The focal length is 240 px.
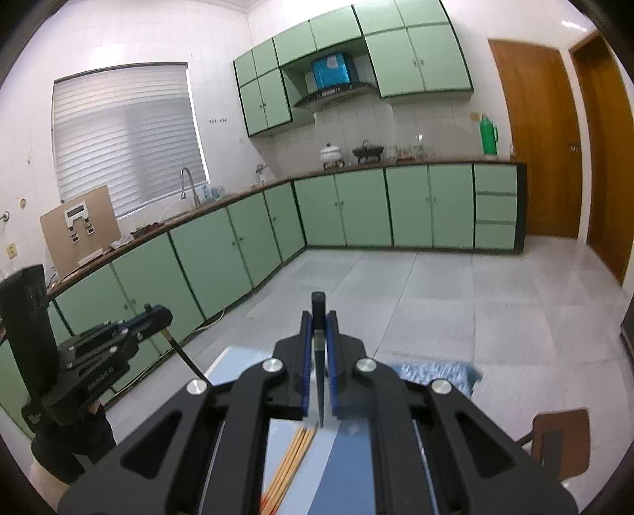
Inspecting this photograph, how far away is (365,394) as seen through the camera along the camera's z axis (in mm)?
69

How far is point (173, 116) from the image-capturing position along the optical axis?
5.485ft

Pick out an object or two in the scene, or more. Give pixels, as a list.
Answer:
- blue textured mat (436, 374)
- pale table (349, 475)
- brown chair (561, 440)

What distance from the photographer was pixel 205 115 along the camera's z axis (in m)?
1.961

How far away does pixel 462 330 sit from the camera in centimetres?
109.6

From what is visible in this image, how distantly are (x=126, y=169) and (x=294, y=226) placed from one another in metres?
1.708

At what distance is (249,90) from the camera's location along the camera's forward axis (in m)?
2.155

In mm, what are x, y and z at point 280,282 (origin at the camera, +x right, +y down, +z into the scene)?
(-324, 196, 2053)

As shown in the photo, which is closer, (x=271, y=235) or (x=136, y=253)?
(x=136, y=253)

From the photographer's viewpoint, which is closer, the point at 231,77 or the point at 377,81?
the point at 377,81

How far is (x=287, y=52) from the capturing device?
175.1 cm

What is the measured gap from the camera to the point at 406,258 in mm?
1961

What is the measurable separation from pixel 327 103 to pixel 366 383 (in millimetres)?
2631

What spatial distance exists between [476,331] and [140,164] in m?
2.642

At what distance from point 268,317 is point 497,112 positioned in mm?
2678

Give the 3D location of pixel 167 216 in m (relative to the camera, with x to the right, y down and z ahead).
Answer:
(-1.288, -0.368, 1.757)

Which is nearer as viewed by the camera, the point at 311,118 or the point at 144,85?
the point at 144,85

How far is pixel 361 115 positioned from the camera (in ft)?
7.173
